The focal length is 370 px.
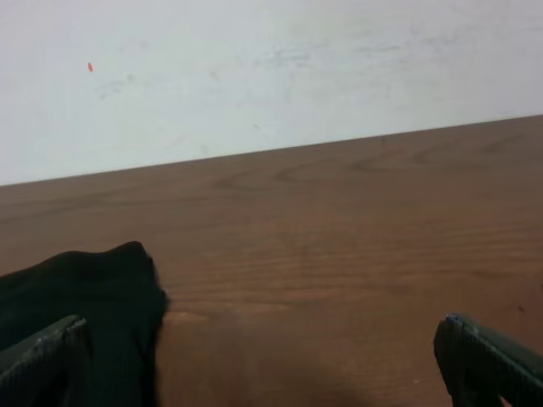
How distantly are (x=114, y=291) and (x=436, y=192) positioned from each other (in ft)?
1.237

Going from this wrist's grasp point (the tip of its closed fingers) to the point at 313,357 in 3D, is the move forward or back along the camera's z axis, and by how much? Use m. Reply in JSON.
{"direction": "forward", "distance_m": 0.181}

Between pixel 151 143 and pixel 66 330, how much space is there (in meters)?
0.532

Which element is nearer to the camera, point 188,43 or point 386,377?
point 386,377

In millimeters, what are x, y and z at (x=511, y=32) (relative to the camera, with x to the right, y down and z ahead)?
(362, -258, 554)

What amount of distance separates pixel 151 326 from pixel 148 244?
14.1cm

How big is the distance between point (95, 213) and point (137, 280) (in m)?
0.207

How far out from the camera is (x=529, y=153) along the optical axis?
520mm

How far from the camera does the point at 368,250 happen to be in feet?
1.231

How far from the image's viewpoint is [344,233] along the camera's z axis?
1.322 feet

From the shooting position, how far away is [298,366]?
0.890ft

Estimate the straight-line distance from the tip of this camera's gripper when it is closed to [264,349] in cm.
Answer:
20.8

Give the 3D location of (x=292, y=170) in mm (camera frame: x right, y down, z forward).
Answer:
(31, -49, 543)

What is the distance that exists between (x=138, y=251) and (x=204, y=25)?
1.056 feet

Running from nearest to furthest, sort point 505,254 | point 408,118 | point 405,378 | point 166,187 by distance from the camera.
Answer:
point 405,378 → point 505,254 → point 166,187 → point 408,118

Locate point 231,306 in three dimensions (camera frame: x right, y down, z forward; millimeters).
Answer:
(-36, 92, 328)

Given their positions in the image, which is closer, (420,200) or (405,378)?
(405,378)

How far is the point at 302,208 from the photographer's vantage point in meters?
0.453

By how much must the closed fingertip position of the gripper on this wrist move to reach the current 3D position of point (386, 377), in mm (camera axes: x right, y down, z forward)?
(83, 88, 163)

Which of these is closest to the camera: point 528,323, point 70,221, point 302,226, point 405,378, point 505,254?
point 405,378

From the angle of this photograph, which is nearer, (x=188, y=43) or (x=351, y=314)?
(x=351, y=314)

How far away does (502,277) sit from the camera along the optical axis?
32.7 cm

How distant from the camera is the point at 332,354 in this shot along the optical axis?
0.912ft

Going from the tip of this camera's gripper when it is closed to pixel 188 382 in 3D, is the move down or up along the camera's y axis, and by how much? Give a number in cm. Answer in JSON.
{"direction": "down", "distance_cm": 9.8}

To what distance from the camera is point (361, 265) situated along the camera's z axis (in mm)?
358

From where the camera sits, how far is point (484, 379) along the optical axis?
0.255ft

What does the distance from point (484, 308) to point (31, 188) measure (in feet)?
2.102
